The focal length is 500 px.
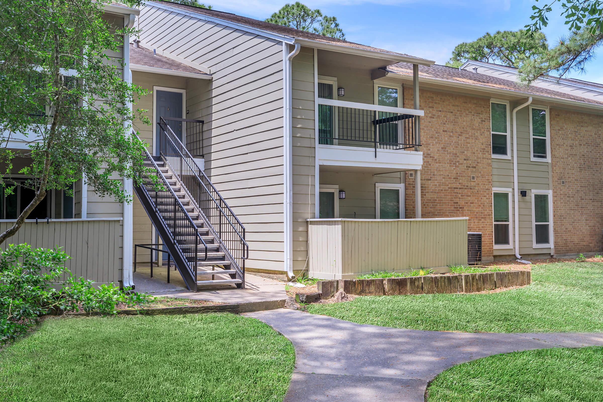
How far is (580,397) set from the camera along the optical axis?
161 inches

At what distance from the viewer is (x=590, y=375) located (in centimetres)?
466

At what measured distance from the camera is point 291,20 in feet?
112

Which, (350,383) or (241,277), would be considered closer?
(350,383)

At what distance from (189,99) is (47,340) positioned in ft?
32.2

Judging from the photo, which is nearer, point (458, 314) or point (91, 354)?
point (91, 354)

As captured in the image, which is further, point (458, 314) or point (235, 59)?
point (235, 59)

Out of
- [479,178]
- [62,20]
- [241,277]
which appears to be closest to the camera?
[62,20]

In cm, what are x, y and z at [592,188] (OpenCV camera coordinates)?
(976, -42, 1678)

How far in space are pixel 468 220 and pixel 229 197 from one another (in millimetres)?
6880

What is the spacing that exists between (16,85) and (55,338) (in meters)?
2.68

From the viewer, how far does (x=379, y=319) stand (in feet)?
23.0

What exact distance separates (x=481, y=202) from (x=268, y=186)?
698 cm

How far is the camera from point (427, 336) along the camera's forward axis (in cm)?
624

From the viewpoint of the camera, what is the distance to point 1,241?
6.25 m

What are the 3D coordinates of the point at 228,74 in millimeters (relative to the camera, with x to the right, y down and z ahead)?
(-1818, -3151, 12477)

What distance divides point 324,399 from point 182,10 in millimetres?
13287

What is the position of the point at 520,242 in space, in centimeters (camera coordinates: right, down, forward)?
(668, 128, 1527)

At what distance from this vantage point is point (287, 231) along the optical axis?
10336mm

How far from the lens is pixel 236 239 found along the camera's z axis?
446 inches

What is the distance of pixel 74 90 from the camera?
5902 mm

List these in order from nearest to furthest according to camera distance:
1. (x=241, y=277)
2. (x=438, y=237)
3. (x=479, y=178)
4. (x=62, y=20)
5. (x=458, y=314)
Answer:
(x=62, y=20) → (x=458, y=314) → (x=241, y=277) → (x=438, y=237) → (x=479, y=178)

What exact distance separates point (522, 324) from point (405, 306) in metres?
1.64
